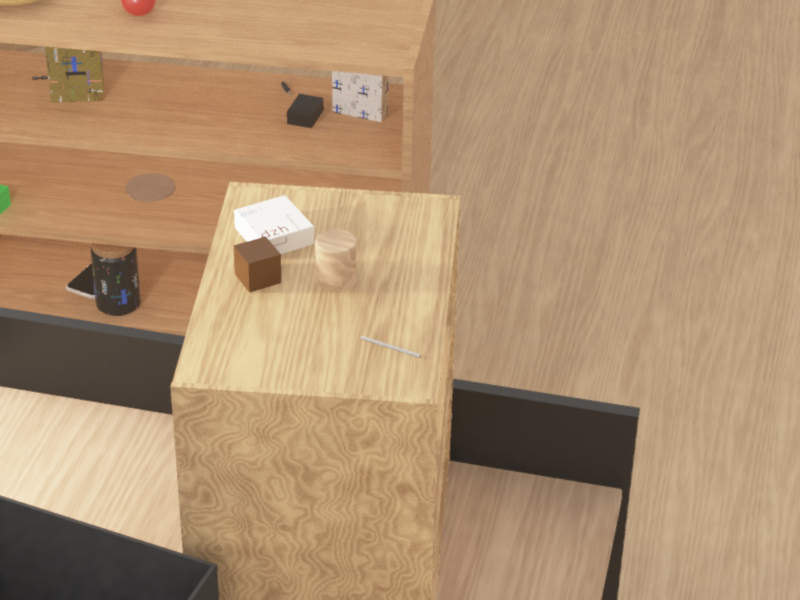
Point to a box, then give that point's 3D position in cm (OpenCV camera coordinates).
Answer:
[275, 224], at (-15.0, -9.1, 230.2)

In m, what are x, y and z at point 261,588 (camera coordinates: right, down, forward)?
(-0.164, 0.342, 2.270)

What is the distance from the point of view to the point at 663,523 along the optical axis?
12.892ft

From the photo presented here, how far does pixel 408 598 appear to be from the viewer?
7.412ft

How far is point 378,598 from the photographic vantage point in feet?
7.426

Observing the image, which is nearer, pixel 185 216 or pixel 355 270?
pixel 355 270

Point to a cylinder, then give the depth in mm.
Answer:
(336, 260), 2214 mm

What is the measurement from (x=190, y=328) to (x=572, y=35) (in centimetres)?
356.8

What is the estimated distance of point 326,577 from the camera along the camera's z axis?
2250mm

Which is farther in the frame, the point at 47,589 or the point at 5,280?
the point at 5,280

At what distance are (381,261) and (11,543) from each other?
1.848 ft

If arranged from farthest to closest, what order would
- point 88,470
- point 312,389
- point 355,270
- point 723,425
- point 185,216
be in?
point 723,425
point 185,216
point 88,470
point 355,270
point 312,389

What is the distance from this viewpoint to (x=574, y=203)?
191.80 inches

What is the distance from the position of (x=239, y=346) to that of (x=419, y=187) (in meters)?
1.470

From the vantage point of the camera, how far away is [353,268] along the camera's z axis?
223.5cm

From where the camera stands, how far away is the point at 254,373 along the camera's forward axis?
2.117m

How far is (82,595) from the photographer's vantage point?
2320mm

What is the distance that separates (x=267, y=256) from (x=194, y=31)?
1257 mm

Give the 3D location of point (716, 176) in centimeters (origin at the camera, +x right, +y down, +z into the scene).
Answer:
(82.3, -32.1, 498.3)
